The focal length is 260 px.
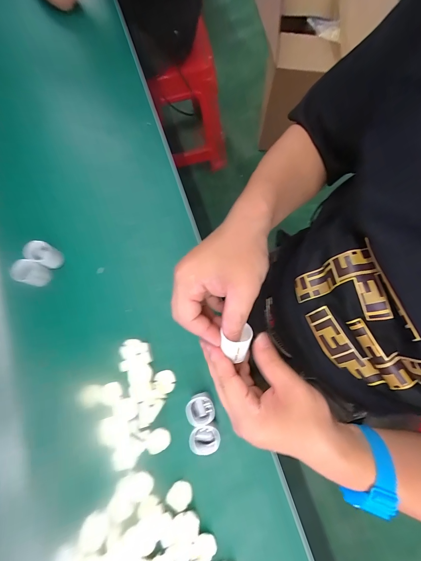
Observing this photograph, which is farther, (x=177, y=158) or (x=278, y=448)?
(x=177, y=158)

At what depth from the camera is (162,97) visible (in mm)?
842

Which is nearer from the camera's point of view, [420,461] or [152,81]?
[420,461]

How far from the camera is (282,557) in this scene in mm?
295

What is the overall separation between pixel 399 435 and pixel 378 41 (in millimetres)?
419

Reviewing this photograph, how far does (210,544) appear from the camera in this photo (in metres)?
0.289

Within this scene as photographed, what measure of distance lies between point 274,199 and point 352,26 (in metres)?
1.748

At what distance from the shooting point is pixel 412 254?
0.215 metres

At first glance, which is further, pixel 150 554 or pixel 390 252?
pixel 150 554

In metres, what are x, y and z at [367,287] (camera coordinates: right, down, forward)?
(0.160, 0.007, 0.260)

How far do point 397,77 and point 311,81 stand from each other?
114.4 cm

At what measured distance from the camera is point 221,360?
0.239 meters

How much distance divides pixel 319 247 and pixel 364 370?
149 mm

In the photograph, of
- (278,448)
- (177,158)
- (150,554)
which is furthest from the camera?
(177,158)

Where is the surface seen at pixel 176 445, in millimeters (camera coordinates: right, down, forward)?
(-43, 208, 322)

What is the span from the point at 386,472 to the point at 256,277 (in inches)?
8.19

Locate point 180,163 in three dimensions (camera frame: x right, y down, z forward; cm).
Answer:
(-13.6, -52.3, 114.2)

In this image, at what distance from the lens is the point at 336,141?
31.7 cm

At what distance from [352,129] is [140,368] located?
15.61 inches

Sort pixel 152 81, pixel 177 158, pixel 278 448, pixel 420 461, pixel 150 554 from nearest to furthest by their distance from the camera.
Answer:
pixel 278 448, pixel 420 461, pixel 150 554, pixel 152 81, pixel 177 158

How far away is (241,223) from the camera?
9.15 inches

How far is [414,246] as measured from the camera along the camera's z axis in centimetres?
21.4

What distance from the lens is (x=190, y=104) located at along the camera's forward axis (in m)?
0.943
